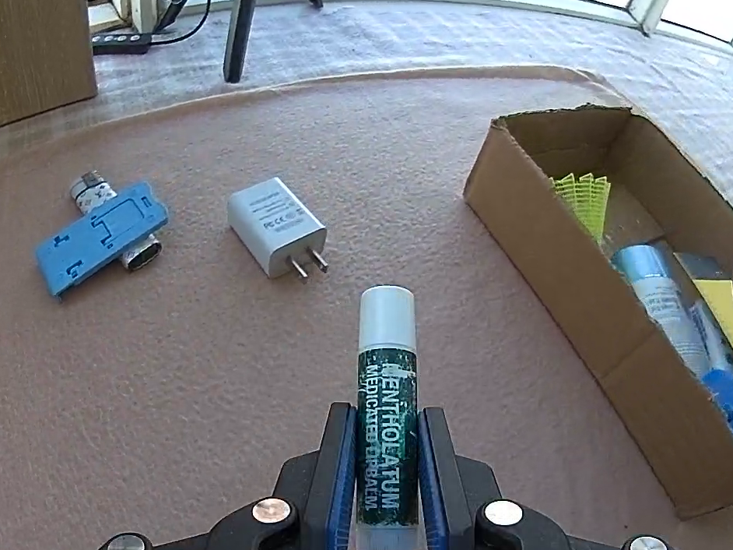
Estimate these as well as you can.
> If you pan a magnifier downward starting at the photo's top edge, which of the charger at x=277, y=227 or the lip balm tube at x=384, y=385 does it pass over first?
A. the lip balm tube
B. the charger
B.
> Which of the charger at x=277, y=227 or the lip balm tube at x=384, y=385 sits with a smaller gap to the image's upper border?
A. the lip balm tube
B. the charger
B.
